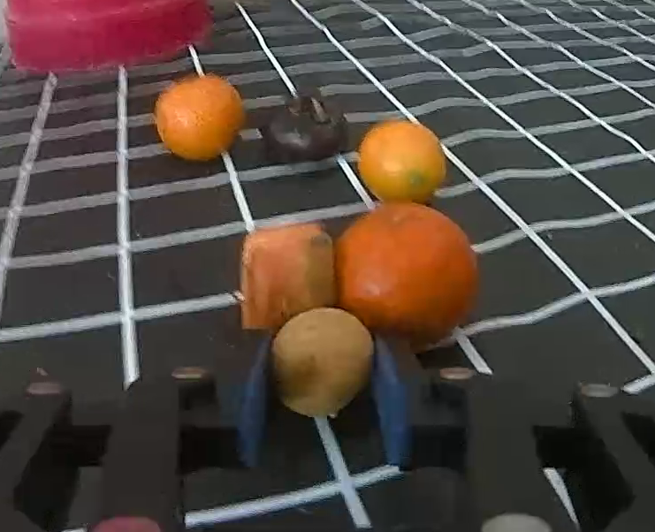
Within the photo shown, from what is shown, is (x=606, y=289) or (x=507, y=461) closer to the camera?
(x=507, y=461)

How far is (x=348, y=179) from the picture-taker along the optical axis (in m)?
0.26

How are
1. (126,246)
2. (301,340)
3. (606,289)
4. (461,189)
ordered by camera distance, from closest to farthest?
(301,340)
(606,289)
(126,246)
(461,189)

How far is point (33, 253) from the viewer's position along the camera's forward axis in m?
0.23

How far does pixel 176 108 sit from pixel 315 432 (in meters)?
0.16

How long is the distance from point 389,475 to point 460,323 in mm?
59

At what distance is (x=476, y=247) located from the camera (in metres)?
0.22

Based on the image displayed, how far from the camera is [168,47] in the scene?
1.319 feet

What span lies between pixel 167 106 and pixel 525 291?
0.16 meters

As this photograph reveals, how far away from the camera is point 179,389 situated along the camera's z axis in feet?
0.32

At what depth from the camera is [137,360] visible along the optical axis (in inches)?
7.17

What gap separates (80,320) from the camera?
0.20m

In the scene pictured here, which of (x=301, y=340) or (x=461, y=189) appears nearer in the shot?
(x=301, y=340)

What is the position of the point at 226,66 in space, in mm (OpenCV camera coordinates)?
(-61, -119, 379)

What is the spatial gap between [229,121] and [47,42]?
7.52 inches

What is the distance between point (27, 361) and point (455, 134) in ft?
0.68

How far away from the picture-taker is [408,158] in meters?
0.23

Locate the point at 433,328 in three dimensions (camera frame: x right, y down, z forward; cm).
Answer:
(2.8, 1.7, 17.3)

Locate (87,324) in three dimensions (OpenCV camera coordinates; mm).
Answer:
(-74, 19, 194)

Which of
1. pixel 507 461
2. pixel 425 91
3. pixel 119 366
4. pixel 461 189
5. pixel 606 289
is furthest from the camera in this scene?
pixel 425 91

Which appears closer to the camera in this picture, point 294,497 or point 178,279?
point 294,497

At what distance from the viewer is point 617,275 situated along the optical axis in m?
0.21
